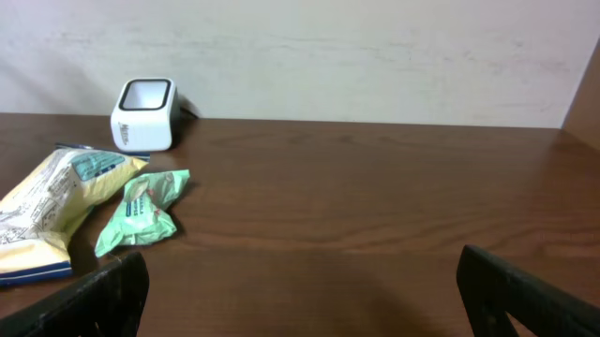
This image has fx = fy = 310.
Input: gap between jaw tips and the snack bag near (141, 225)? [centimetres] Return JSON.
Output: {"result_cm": 26}
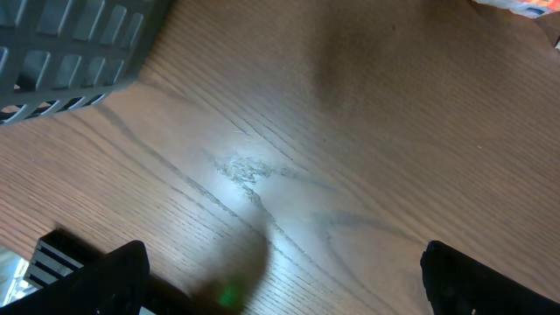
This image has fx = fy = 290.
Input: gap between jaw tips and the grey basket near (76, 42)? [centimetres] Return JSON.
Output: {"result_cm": 16}
